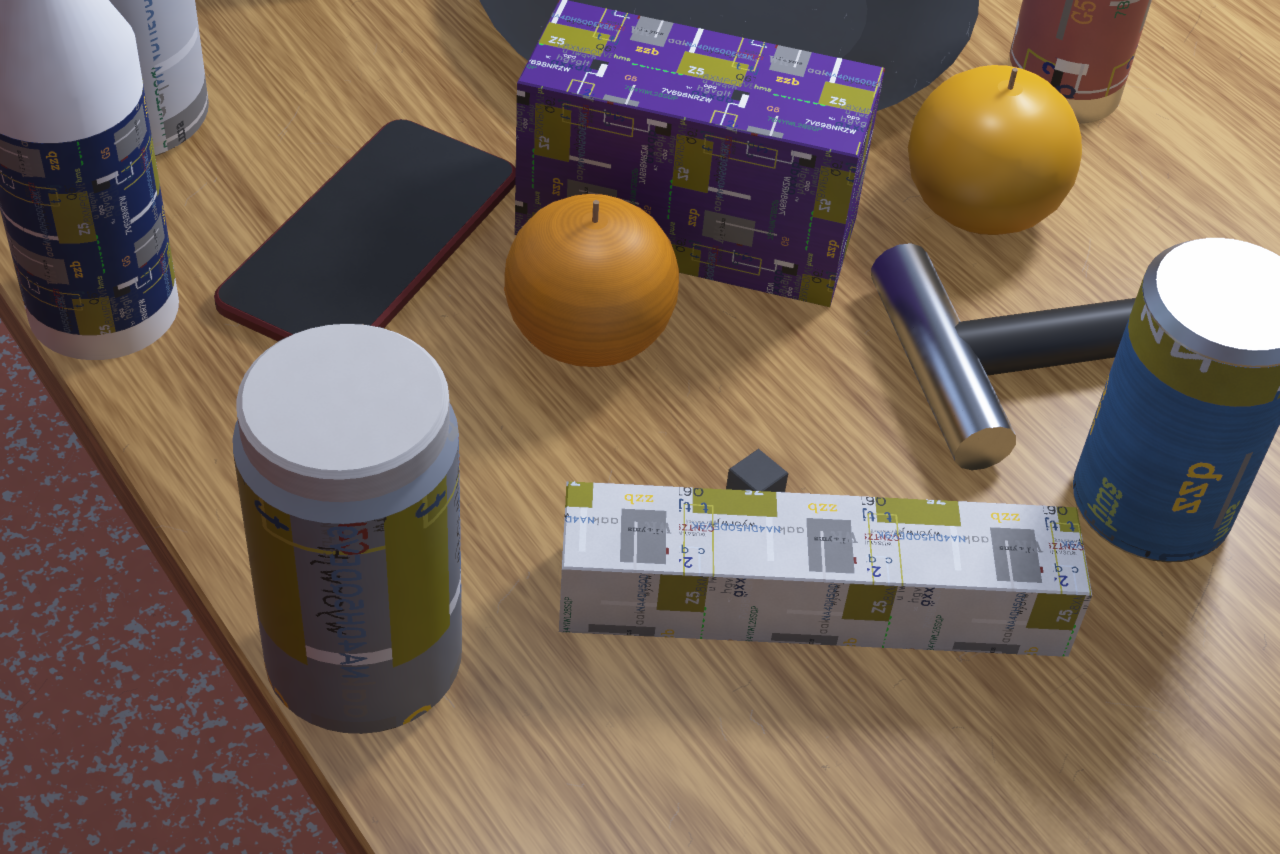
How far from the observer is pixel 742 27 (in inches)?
38.83

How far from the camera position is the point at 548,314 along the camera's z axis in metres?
0.79

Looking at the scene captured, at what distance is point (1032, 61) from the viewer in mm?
942

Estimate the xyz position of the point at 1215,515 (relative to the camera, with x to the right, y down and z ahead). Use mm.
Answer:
(224, 34, 750)

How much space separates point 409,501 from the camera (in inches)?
23.95

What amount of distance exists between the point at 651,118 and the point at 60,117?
0.24 m

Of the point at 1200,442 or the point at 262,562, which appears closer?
the point at 262,562

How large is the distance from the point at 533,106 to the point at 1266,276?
30.8 cm

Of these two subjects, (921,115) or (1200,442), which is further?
(921,115)

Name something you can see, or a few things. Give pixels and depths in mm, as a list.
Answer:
- hammer (982, 350): 817 mm
- jar (352, 524): 603 mm

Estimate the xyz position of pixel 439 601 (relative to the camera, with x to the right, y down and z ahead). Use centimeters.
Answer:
(-6.9, 6.0, 66.0)

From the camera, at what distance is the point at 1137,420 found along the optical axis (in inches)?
28.61

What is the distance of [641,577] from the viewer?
0.71 m

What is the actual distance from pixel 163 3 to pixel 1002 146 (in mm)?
372

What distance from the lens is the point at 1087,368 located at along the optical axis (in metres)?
0.84

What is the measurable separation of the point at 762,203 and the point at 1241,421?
226 mm

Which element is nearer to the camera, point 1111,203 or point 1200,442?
point 1200,442

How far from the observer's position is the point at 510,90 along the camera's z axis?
0.95 metres
